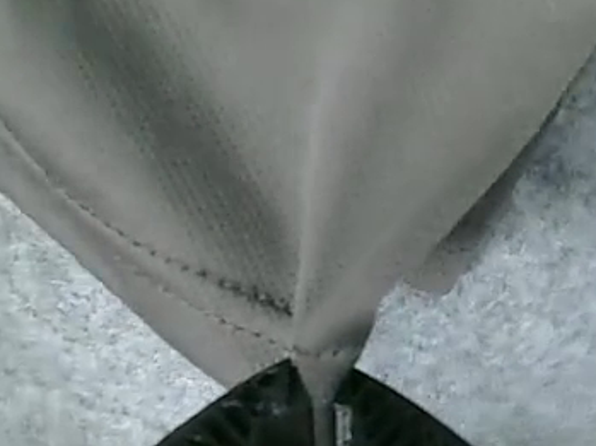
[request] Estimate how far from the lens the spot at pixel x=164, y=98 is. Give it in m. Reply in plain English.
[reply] Along the camera's viewing axis, the spot at pixel x=164, y=98 is 0.15 meters out.
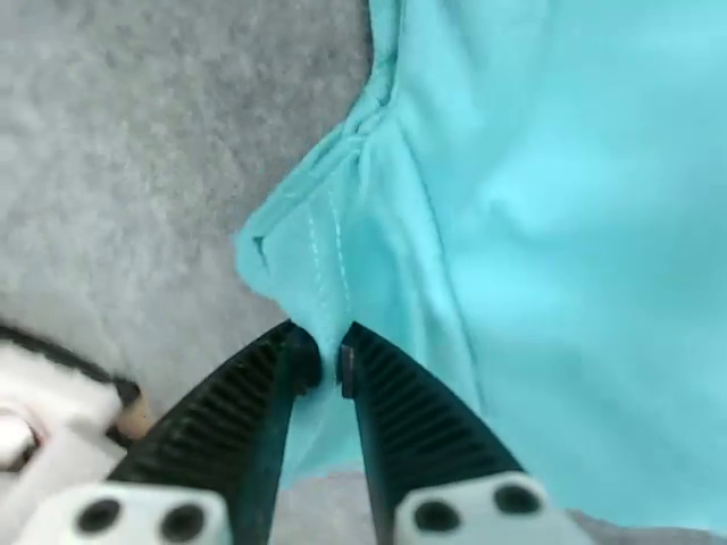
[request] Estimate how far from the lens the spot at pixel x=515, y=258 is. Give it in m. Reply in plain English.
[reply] Along the camera's viewing axis, the spot at pixel x=515, y=258 is 0.14 meters out.
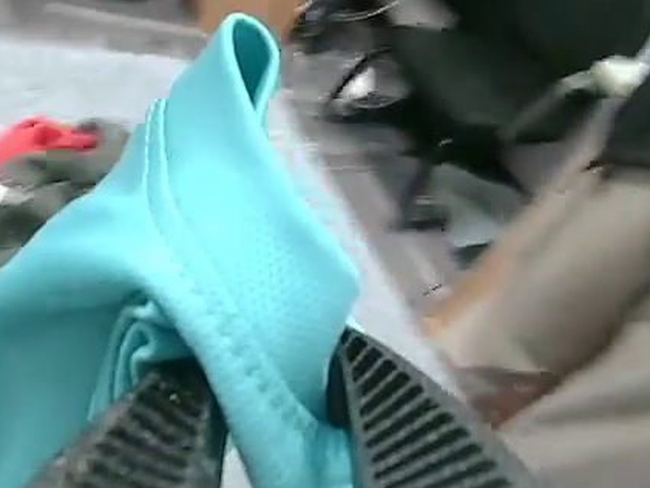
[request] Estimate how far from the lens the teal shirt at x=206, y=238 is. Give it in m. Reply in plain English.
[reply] Along the camera's viewing axis, the teal shirt at x=206, y=238 is 0.11 meters out.
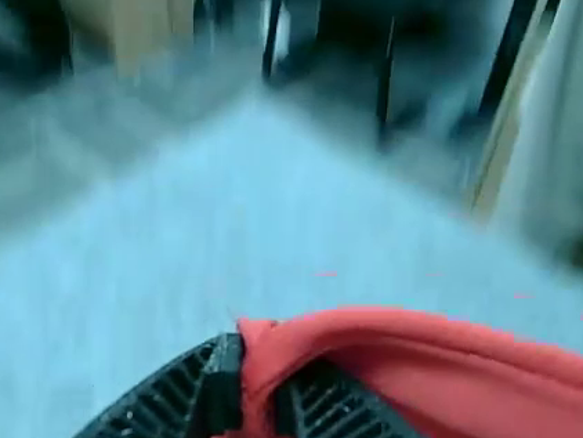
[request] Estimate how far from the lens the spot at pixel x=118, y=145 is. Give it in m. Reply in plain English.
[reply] Along the camera's viewing axis, the spot at pixel x=118, y=145 is 1.88 meters out.
